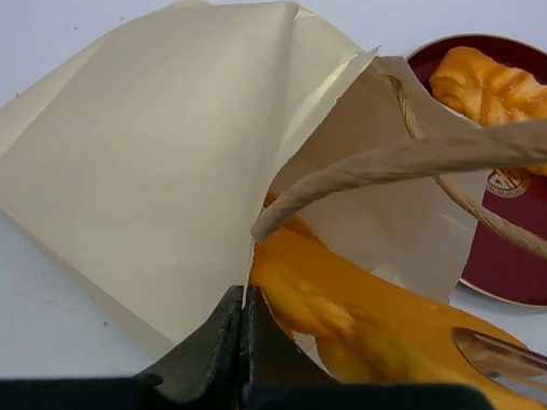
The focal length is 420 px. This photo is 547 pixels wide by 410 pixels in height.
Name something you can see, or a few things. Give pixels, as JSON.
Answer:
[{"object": "yellow-orange toy bread", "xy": [375, 326]}, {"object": "brown cord handle", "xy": [440, 155]}]

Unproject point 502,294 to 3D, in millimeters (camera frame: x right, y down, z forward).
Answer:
(217, 85, 389)

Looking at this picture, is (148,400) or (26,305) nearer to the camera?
(148,400)

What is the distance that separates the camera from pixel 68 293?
1.089 feet

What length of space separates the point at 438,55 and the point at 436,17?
7.0cm

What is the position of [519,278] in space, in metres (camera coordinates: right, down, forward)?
(0.239, 0.072, 0.400)

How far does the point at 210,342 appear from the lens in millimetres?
91

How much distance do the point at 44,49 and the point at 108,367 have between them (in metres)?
0.298

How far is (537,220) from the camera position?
42.9 cm

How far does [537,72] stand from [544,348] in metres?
0.308

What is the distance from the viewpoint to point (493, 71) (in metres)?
0.442

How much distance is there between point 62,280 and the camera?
1.097 ft

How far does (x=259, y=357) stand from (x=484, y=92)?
43.7cm

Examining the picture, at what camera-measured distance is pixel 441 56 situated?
1.535ft

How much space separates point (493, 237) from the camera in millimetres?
411

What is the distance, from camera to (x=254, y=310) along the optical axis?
0.377ft

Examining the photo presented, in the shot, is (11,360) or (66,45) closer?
(11,360)

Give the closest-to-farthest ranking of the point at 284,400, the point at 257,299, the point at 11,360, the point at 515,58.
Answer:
the point at 284,400, the point at 257,299, the point at 11,360, the point at 515,58
